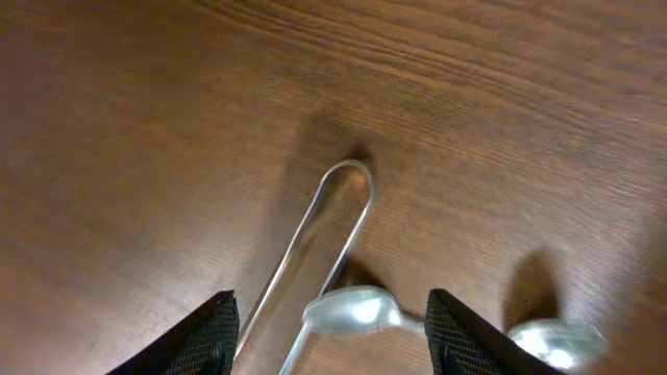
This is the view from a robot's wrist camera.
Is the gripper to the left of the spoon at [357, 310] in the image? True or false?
true
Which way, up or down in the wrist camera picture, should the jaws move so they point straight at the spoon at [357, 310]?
down
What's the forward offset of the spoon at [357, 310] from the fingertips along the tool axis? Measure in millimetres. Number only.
41
